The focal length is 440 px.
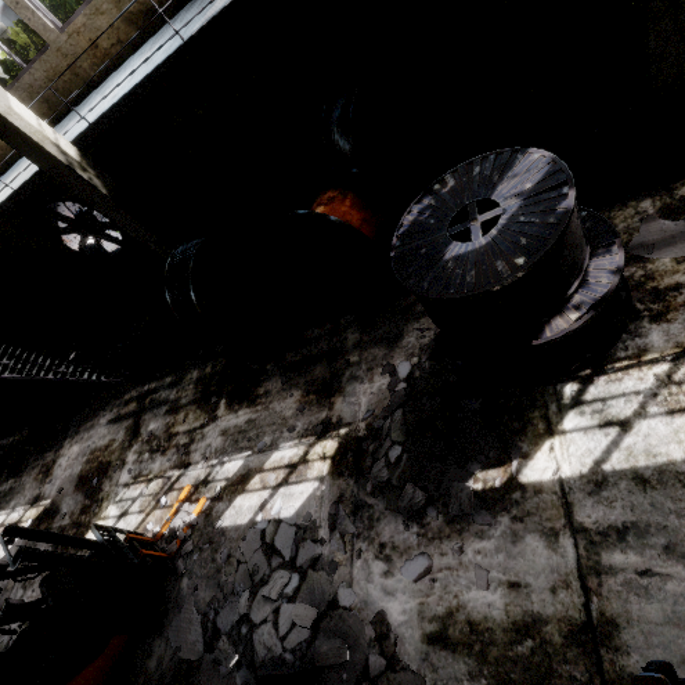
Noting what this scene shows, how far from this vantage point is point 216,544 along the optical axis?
7108 millimetres

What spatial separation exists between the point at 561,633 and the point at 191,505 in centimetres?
621

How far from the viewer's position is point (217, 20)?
6.77 m

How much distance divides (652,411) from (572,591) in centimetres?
204

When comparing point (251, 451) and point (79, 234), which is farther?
point (79, 234)

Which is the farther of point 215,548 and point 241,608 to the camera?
point 215,548

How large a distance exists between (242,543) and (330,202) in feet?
17.5

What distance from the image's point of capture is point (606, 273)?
4595 mm

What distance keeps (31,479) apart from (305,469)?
9394 millimetres

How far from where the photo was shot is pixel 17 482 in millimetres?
12560

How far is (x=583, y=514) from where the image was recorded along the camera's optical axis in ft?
14.1

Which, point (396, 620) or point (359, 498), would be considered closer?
point (396, 620)

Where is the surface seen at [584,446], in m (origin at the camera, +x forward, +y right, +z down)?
(4.63, 2.69, 1.16)

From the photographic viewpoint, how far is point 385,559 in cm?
531

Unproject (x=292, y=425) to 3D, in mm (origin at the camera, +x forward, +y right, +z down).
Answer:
(7461, -817, 1416)

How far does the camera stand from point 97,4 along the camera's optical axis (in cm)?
896

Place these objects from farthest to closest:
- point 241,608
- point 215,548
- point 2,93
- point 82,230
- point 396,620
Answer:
point 82,230 → point 2,93 → point 215,548 → point 241,608 → point 396,620

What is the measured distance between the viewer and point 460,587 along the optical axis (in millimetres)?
4635

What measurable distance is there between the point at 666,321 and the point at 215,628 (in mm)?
7190

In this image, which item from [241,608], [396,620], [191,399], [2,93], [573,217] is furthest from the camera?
[191,399]

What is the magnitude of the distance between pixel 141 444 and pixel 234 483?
134 inches

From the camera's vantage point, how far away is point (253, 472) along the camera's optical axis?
745 centimetres

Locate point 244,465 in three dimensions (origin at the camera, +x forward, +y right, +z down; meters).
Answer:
(7.68, -1.67, 2.15)
